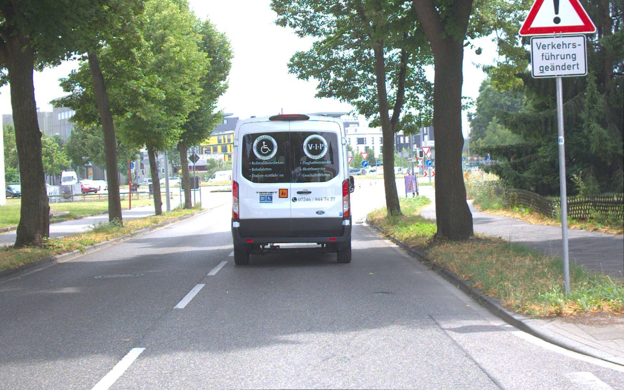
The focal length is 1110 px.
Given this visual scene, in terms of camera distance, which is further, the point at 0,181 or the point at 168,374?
the point at 0,181

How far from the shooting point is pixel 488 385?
26.3 ft

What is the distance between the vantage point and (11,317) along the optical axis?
1294 centimetres

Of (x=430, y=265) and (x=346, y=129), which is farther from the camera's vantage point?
(x=430, y=265)

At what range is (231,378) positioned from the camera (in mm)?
8355

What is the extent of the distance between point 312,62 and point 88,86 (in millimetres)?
7158

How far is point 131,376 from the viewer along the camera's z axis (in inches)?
338

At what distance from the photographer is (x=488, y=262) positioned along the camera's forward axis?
17033 mm

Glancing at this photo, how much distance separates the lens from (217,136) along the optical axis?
179 ft

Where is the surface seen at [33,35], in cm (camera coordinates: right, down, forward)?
(-557, -311, 2247)

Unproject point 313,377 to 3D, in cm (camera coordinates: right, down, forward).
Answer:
(3, 140, 841)

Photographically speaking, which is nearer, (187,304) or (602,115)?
(187,304)

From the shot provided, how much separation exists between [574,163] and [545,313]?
3522cm

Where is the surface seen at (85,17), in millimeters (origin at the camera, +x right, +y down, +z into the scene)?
(-5570, -4283, 27707)

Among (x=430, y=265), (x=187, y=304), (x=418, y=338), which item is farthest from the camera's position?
(x=430, y=265)

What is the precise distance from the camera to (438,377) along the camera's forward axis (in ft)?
27.6

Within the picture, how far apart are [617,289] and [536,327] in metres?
2.26

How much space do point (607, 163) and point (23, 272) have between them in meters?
30.0

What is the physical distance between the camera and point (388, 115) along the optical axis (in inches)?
1384

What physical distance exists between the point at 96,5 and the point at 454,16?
7911 millimetres

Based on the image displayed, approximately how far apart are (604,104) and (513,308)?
31461mm

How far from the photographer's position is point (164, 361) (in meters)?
9.22

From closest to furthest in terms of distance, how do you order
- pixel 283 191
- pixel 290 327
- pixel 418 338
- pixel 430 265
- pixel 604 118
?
pixel 418 338 → pixel 290 327 → pixel 283 191 → pixel 430 265 → pixel 604 118
